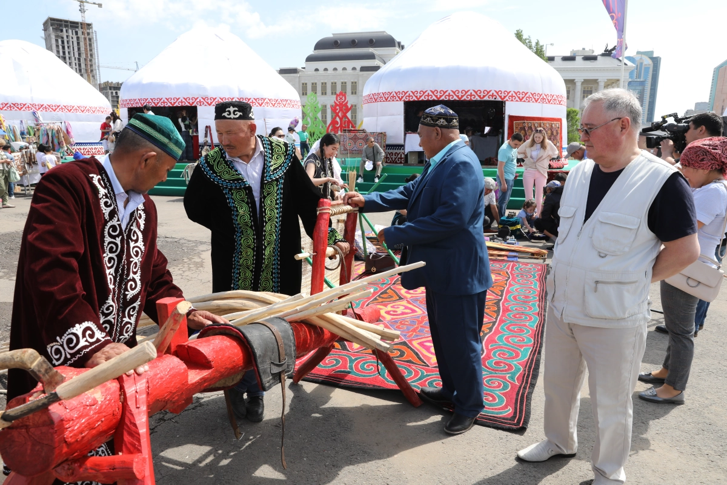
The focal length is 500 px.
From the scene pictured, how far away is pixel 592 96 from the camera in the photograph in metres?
2.09

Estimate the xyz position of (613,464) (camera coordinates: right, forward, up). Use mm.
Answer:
(1088, 2184, -967)

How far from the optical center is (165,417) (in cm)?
288

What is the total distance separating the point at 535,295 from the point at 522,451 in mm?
2949

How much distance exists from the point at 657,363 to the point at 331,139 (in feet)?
13.7

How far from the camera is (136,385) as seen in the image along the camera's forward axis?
130 centimetres

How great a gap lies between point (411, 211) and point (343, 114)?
1620cm

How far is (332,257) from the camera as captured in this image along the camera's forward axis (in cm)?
276

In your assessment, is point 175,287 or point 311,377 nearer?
point 175,287

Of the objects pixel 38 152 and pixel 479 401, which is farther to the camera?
pixel 38 152

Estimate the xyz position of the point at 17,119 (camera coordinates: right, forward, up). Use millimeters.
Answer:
(-11747, 17047, 4190)

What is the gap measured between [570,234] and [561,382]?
721 mm

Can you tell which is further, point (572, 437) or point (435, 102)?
point (435, 102)

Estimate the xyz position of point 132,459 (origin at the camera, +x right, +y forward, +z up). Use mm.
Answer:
(-541, 1174, -508)

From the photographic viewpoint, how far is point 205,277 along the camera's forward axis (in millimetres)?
5738

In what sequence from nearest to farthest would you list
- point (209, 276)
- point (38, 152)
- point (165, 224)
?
1. point (209, 276)
2. point (165, 224)
3. point (38, 152)

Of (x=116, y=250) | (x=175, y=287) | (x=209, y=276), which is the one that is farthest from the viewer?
(x=209, y=276)

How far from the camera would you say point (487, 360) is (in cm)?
367

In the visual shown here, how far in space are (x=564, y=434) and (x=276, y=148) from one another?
2.14 m

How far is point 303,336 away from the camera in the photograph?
6.91 feet

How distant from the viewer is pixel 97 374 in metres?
1.08

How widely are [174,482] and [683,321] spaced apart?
297 cm

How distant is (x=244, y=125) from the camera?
2646 mm
